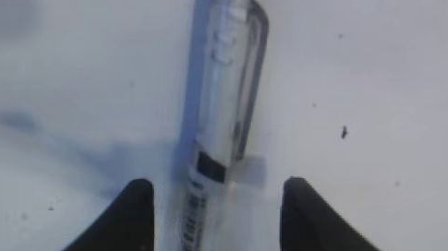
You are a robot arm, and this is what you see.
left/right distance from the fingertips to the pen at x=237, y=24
0.4 centimetres to the right
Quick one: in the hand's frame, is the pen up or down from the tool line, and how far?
5.0 centimetres up
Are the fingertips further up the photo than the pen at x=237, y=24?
no
